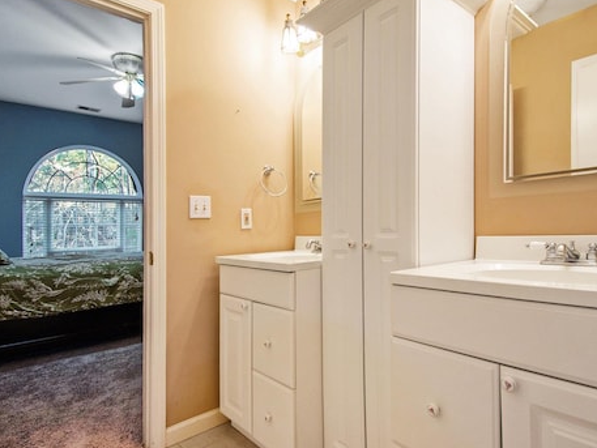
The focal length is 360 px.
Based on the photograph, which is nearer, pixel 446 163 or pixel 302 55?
pixel 446 163

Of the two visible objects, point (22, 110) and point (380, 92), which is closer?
point (380, 92)

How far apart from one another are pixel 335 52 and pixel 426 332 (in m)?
1.16

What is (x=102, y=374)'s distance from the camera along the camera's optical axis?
101 inches

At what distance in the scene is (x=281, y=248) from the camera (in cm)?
221

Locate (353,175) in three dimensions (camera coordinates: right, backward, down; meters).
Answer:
(0.22, -1.40, -0.19)

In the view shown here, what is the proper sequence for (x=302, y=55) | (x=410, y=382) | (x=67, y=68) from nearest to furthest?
(x=410, y=382)
(x=302, y=55)
(x=67, y=68)

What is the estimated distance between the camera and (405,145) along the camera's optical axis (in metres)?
1.21

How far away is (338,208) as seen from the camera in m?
1.45

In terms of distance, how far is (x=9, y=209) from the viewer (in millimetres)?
4554

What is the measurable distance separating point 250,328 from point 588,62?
1603 millimetres

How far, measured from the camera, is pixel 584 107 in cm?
115

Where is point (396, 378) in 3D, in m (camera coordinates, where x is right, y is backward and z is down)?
(0.28, -1.02, 0.44)

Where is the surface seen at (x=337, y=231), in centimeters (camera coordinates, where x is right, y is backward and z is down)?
(16, -145, 3)

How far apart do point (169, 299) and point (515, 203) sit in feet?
5.13

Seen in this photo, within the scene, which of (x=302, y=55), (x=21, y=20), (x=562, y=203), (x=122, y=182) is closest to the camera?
(x=562, y=203)

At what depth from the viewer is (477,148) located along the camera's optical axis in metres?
1.40

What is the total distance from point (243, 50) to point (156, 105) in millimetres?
647

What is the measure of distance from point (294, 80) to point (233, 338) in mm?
1571

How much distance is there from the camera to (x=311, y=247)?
6.70ft

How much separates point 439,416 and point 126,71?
359cm

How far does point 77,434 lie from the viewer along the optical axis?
6.03ft

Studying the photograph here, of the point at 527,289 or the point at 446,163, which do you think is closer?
the point at 527,289
